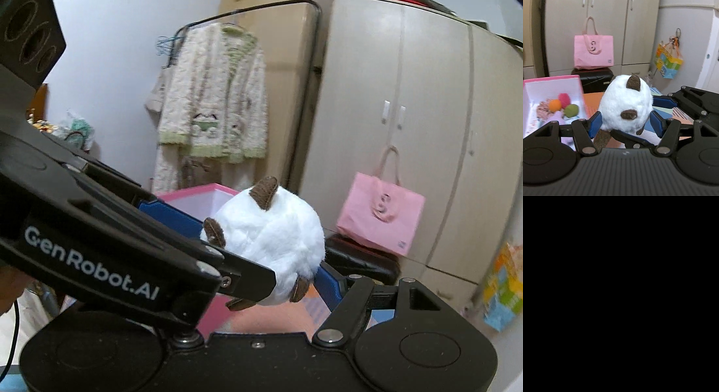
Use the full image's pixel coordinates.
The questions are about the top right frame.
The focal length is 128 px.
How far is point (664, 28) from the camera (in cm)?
110.5
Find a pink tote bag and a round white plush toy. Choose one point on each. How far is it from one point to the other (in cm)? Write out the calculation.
Pink tote bag: at (593, 51), depth ≈ 94.1 cm
Round white plush toy: at (626, 103), depth ≈ 13.9 cm
Offset in the image plane ≈ 36.4 cm
Depth offset = 94.1 - 13.9 = 80.2 cm
Straight-line distance = √(offset in the image plane² + depth offset²) = √(36.4² + 80.2²) = 88.1 cm
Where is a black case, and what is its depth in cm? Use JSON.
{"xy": [595, 79], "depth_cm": 94.2}
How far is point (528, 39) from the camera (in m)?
0.830
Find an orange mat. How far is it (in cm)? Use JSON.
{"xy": [593, 101], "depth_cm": 46.8}
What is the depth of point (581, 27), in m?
0.909
